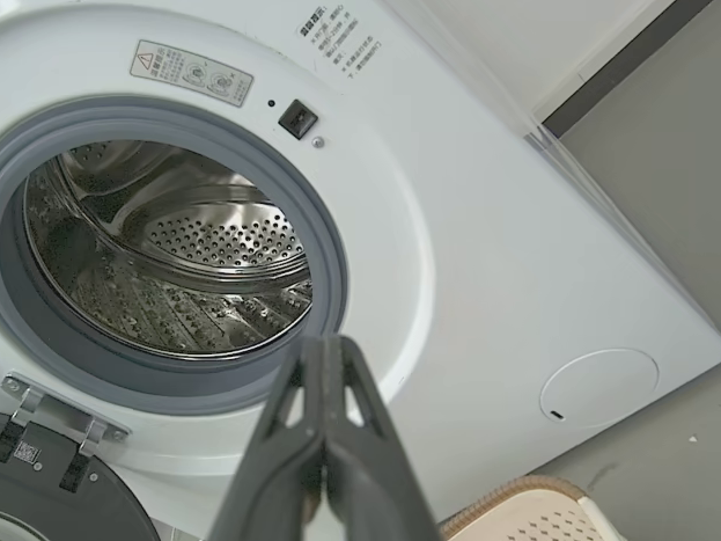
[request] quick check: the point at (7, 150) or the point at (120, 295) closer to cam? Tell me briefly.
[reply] The point at (7, 150), by the look of it.
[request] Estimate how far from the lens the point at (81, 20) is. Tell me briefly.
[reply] I'd estimate 382 millimeters.
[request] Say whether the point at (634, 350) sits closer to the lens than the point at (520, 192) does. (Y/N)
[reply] N.
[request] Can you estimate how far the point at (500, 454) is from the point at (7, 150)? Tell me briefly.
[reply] approx 557 millimeters
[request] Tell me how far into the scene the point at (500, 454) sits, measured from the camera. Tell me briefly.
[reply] Approximately 630 millimeters.
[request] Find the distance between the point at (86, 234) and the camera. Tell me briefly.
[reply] It's 849 millimeters away.
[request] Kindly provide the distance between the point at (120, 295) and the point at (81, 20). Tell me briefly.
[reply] About 538 millimeters, straight-line.
